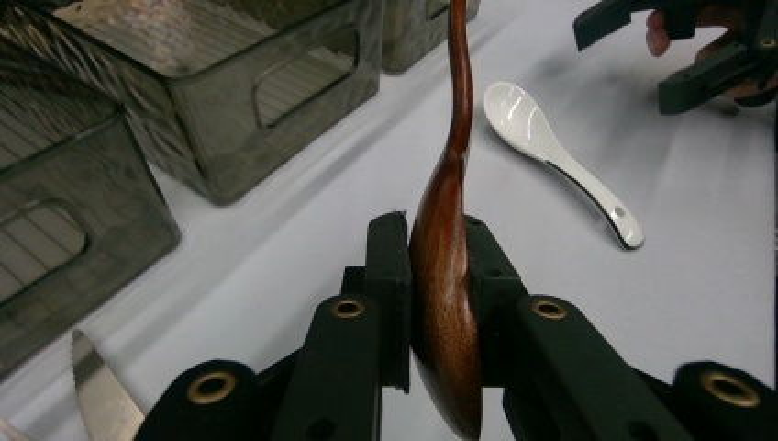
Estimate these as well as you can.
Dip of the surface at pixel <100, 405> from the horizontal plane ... 7 deg
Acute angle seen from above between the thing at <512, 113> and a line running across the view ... 65 deg
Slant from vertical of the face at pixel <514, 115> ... 74 deg
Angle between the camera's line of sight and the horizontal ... 51 deg
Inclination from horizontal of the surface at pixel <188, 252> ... 0 deg
